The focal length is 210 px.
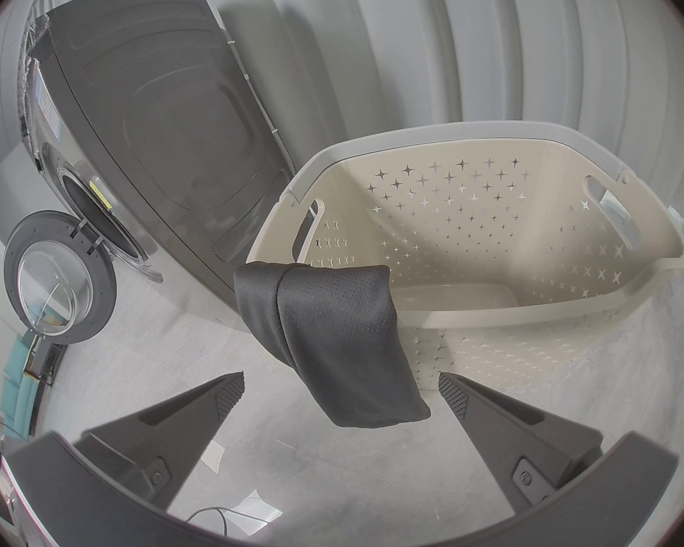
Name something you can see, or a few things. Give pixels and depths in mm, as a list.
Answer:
- cloth (337,338): 114 mm
- basket (466,132): 226 mm

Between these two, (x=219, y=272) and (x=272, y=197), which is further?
(x=272, y=197)

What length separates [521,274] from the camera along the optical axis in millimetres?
343

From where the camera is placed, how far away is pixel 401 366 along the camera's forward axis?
0.126 metres

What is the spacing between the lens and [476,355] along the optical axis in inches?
6.96

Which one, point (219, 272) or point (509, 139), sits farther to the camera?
point (219, 272)

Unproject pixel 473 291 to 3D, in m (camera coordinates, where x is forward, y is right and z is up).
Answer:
(0.438, 0.301, -0.042)

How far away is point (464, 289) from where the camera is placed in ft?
1.472

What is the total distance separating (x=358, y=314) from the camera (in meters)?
0.103

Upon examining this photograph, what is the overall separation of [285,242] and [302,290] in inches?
4.20

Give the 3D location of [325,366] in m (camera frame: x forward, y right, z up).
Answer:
(0.134, -0.010, -0.062)

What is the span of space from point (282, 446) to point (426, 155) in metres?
0.589

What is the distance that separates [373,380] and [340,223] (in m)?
0.247

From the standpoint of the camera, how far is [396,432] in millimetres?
323

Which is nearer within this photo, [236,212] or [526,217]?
[526,217]

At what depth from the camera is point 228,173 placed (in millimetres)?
359

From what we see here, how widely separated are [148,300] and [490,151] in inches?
59.41

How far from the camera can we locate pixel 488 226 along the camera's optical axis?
12.62 inches
